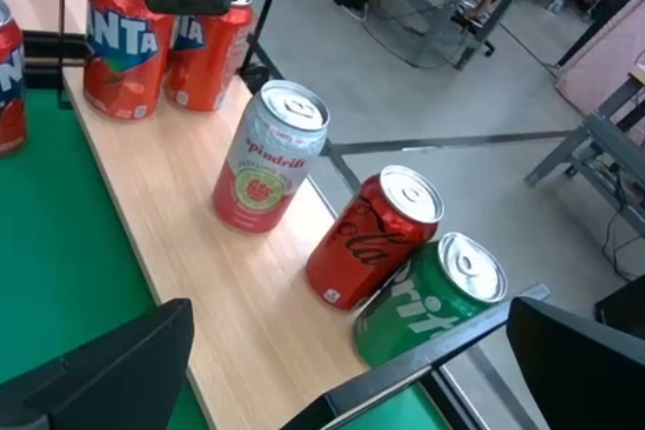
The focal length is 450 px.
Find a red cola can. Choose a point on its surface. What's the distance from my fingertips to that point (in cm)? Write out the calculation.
Where the fingertips would meet: at (360, 320), depth: about 10.9 cm
Red cola can: at (390, 218), depth: about 31.1 cm
Ahead = object depth - fingertip depth = 31.1 - 10.9 = 20.2 cm
Right of the fingertips: about 4.0 cm
Down from the fingertips: about -3.6 cm
Total distance = sqrt(ahead^2 + right^2 + down^2) = sqrt(20.2^2 + 4.0^2 + (-3.6)^2) = 20.9 cm
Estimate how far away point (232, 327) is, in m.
0.337
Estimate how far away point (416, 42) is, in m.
3.232
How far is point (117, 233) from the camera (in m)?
0.392
